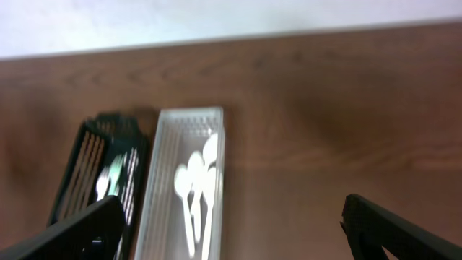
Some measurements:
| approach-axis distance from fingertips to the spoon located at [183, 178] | 0.319 m |
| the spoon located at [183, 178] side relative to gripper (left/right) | left |
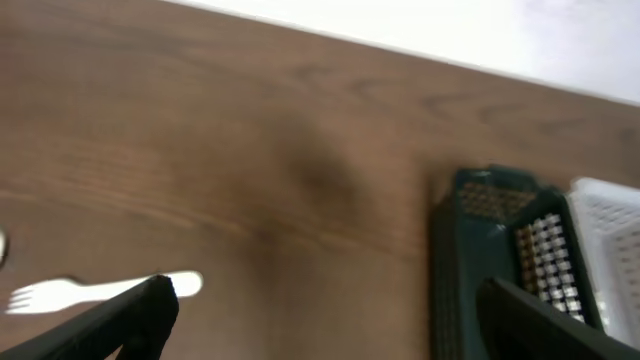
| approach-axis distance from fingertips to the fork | 0.143 m |
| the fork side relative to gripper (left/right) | left |
